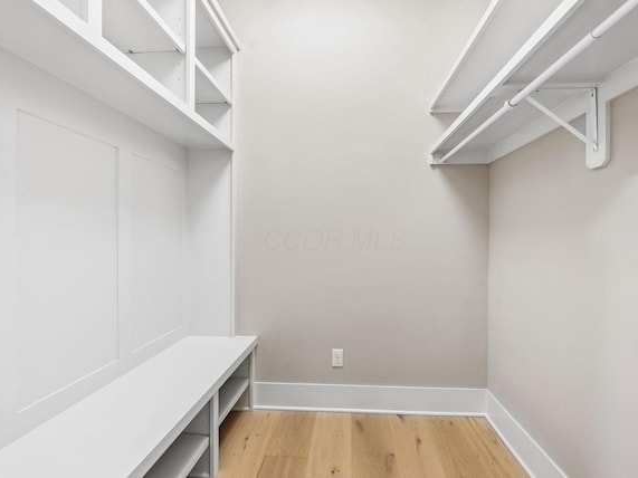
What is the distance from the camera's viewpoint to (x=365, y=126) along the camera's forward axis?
2023 mm

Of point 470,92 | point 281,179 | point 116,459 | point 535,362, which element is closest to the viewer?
point 116,459

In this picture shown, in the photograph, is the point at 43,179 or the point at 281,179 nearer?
the point at 43,179

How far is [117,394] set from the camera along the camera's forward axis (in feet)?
4.34

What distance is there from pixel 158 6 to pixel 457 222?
1.92m

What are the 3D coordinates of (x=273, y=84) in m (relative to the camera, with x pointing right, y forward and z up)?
(-0.29, 2.07, 0.99)

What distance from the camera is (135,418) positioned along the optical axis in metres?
1.17

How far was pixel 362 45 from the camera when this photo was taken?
202cm

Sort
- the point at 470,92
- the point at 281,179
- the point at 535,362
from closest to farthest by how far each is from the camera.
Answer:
the point at 535,362
the point at 470,92
the point at 281,179

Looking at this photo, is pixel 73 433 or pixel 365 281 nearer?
pixel 73 433

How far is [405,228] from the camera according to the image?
201 centimetres

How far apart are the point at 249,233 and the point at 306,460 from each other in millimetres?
1296

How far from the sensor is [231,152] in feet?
6.73

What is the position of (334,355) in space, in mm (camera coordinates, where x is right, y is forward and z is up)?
(105, 2062, -750)

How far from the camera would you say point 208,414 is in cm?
149

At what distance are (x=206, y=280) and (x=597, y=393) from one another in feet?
6.51

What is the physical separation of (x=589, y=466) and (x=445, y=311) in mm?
967

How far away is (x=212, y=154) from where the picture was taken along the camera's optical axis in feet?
6.75

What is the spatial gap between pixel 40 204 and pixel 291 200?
1.23 metres

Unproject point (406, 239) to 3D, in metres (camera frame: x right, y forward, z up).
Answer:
(0.56, 2.01, 0.00)

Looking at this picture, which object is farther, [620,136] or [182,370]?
[182,370]

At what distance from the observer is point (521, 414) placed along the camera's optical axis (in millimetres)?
1585

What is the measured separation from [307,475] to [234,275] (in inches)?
45.2
